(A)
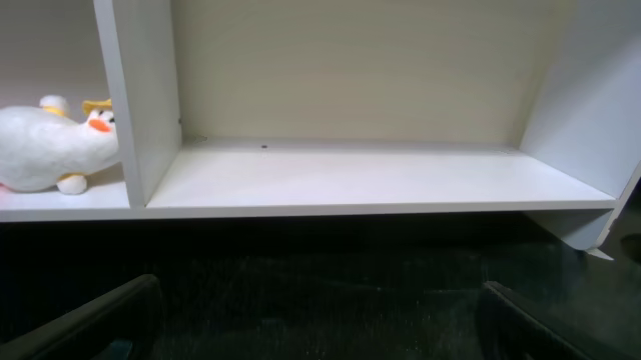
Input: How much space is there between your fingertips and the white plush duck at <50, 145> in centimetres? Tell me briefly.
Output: Approximately 29.9 centimetres.
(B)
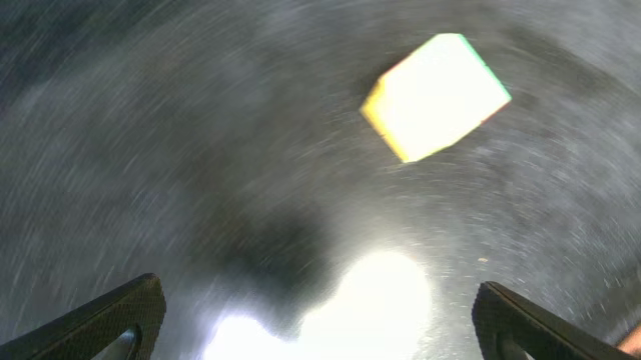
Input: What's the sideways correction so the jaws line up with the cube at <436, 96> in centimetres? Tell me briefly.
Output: Should be 6.6 centimetres right.
